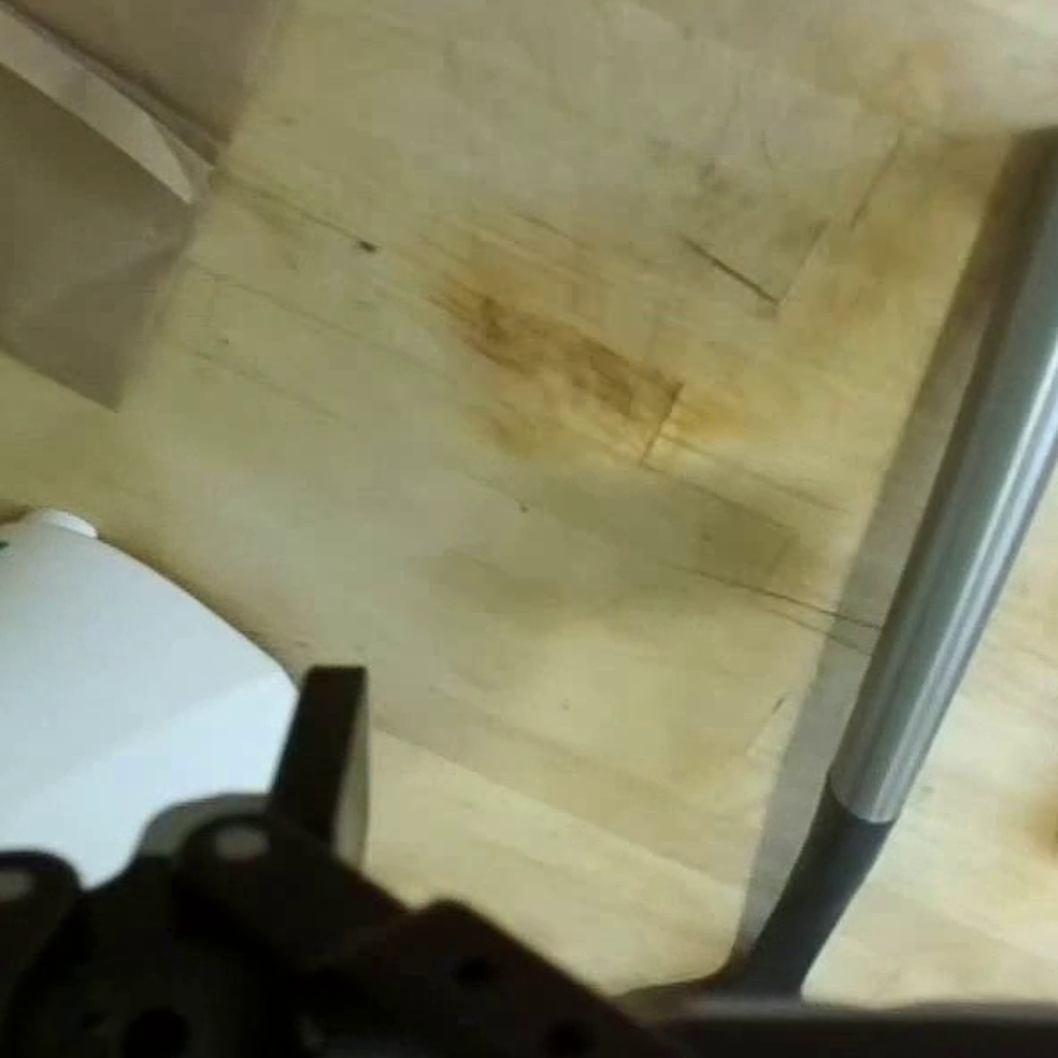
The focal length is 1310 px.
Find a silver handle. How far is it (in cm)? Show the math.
Location: (976, 517)
Endpoints: (944, 457), (1043, 492)
Size in pixels = √((1043 − 944)² + (492 − 457)²) = 105 px
True size ≈ 2.0 cm
Distance = focal length × true size / size in pixels = 1310 × 2.0 / 105 = 25.0 cm
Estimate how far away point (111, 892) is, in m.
0.116
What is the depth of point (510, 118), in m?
0.275
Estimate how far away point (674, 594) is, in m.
0.332
